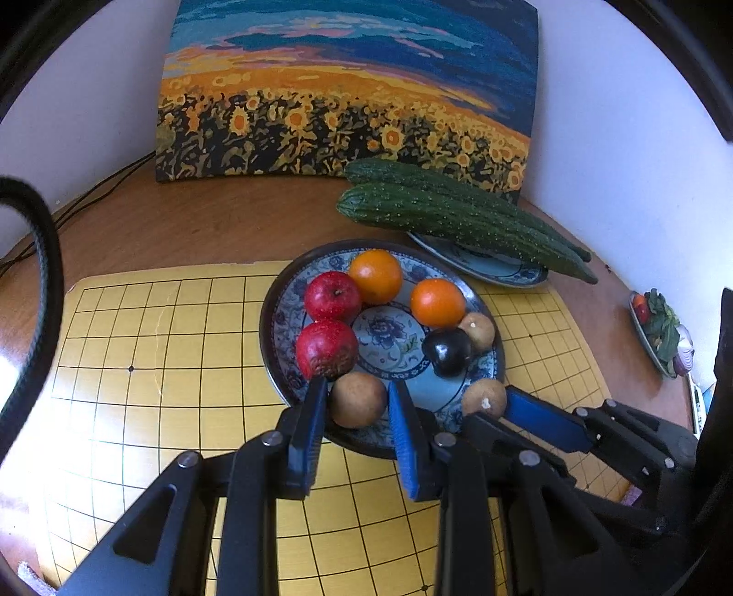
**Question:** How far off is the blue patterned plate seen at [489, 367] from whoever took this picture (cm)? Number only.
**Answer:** 15.9

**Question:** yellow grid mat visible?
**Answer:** yes

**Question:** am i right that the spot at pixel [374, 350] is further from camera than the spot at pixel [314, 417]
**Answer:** yes

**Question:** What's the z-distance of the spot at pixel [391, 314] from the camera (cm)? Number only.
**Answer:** 17.9

